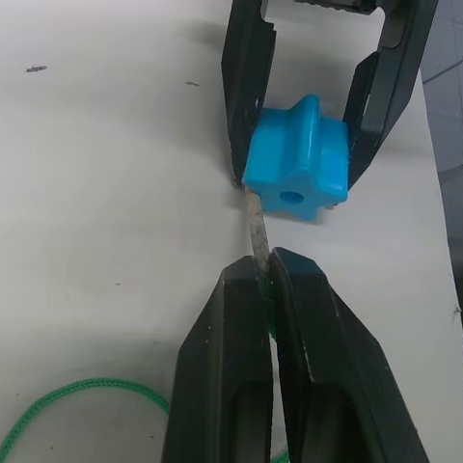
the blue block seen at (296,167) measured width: 3.2 centimeters.
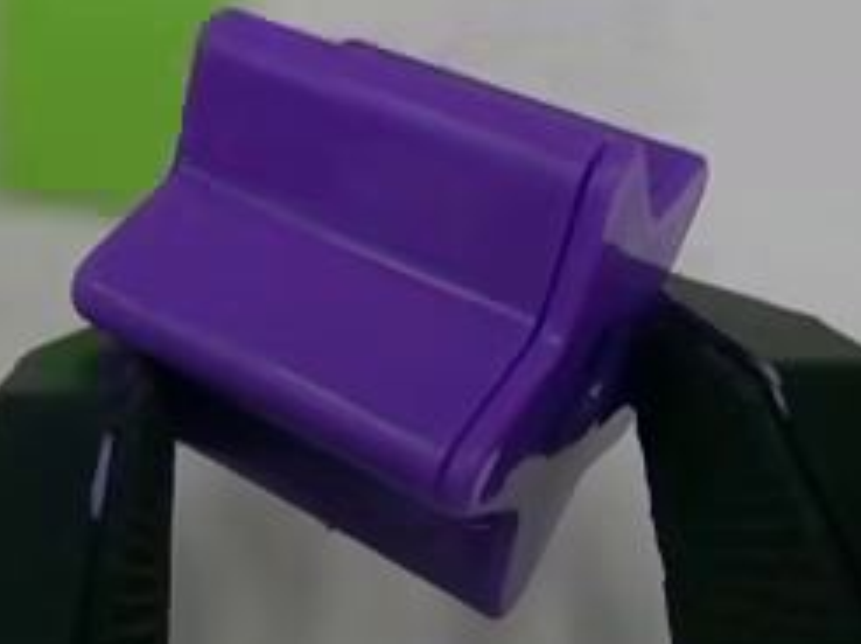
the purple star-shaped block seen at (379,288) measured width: 3.5 centimeters.
